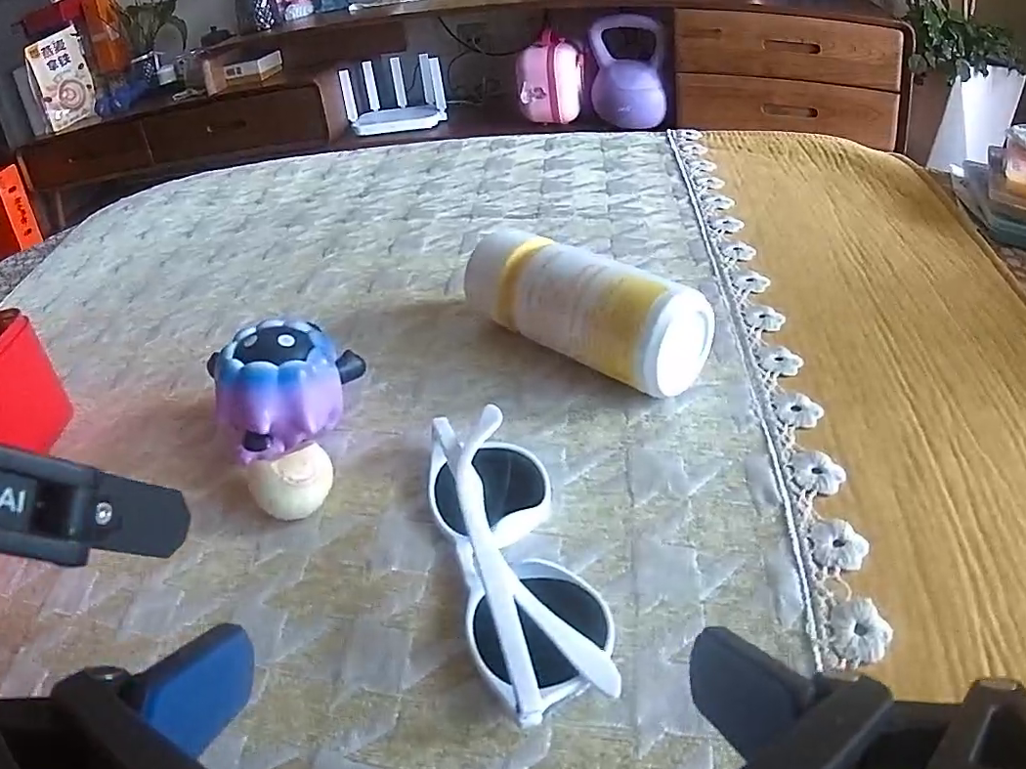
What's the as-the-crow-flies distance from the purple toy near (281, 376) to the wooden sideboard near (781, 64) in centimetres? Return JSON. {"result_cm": 145.1}
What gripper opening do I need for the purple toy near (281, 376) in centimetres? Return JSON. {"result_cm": 5.4}
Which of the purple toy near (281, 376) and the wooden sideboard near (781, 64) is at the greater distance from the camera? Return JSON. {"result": "wooden sideboard"}
